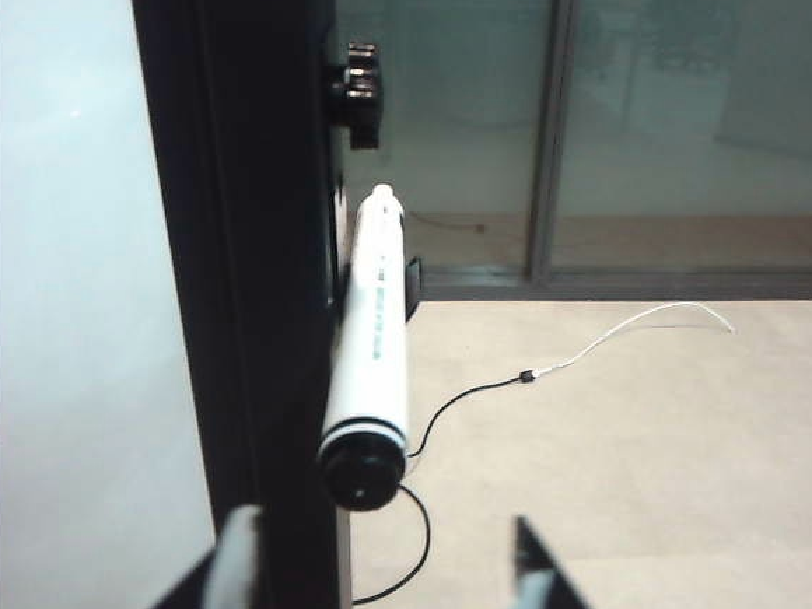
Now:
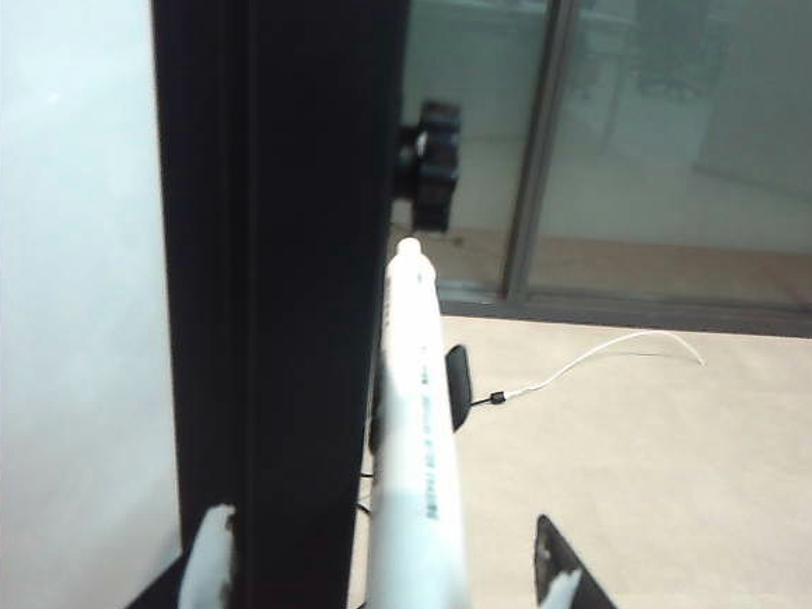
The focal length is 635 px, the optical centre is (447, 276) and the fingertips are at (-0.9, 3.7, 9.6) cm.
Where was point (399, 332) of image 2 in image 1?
[364, 248]
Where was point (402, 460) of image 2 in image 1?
[357, 327]
